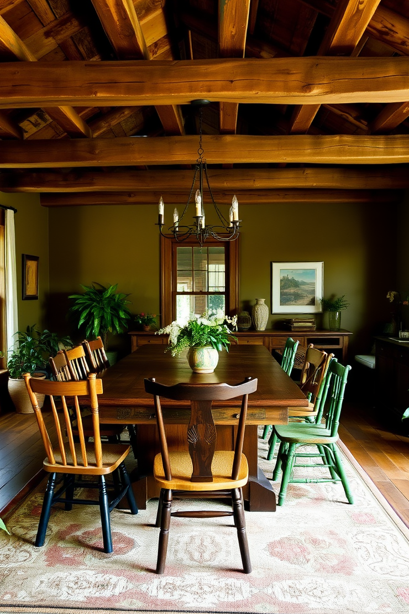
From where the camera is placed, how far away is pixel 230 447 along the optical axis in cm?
325

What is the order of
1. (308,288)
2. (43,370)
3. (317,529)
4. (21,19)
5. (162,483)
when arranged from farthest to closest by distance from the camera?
(308,288), (43,370), (21,19), (317,529), (162,483)

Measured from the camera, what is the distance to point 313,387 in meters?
3.46

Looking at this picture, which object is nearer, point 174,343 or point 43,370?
point 174,343

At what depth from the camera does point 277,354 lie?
613cm

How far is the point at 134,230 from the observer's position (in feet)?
23.7

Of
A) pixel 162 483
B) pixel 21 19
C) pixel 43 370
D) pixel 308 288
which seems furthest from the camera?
pixel 308 288

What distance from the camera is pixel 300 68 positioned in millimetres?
3129

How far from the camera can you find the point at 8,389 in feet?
19.2

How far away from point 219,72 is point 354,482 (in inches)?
115

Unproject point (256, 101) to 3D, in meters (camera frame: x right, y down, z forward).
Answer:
(0.33, -1.30, 3.28)

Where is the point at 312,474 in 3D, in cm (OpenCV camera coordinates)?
(81, 127, 386)

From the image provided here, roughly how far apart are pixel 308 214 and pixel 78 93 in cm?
455

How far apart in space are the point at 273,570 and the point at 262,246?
5.16 metres

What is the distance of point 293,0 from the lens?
3.87 m

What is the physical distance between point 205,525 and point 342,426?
8.90 feet

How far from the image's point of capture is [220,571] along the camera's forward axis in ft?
8.17

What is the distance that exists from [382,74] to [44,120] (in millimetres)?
3501

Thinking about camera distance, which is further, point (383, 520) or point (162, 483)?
point (383, 520)

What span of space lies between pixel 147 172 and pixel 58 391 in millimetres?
3930

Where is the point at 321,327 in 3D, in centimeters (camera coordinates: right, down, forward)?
(162, 28, 710)

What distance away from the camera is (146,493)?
127 inches

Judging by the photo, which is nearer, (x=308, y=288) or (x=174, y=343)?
(x=174, y=343)
